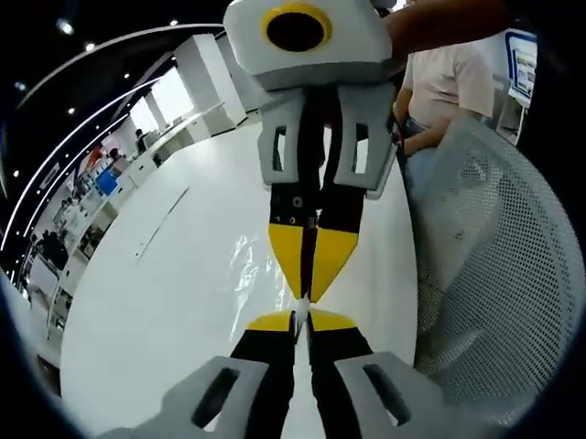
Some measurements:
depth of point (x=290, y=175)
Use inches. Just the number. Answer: 4.6
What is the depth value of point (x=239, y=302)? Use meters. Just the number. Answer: 0.241
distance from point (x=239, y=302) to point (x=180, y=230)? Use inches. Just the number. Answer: 10.7
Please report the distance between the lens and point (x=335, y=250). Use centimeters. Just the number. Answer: 11.7
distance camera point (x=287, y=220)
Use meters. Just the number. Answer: 0.123
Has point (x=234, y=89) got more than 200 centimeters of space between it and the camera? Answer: Yes
